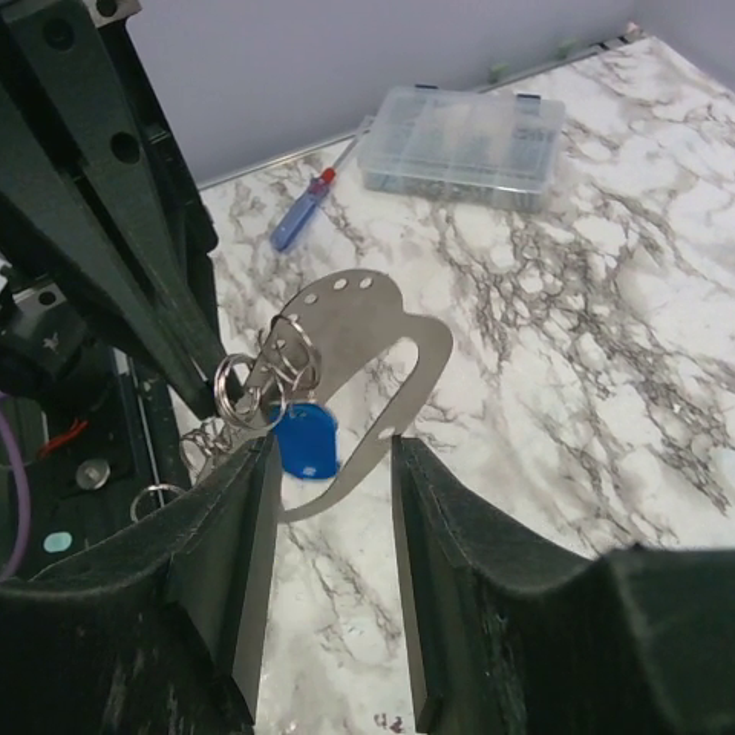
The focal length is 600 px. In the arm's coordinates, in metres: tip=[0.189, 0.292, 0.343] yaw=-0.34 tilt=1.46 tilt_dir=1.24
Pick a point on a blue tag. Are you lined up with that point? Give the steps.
Blue tag: at (307, 432)
Spot straight below the gripper: (397, 656)
Error right in the image ≈ -0.012 m
Error up in the image ≈ 0.020 m
Image right, in the arm's axes = (cos(yaw), sin(yaw)) = (cos(-0.34), sin(-0.34)) = (0.943, -0.333)
Image up, in the arm's axes = (-sin(yaw), cos(yaw)) = (0.333, 0.943)
Move = error right * image right + error up * image up = -0.012 * (0.943, -0.333) + 0.020 * (0.333, 0.943) = (-0.005, 0.023) m
Target = tip + move = (0.189, 0.292) + (-0.005, 0.023) = (0.184, 0.315) m
Length of the move = sqrt((-0.005)^2 + 0.023^2) = 0.024 m
Lined up (within 0.02 m)? 0.024 >= 0.02, so no
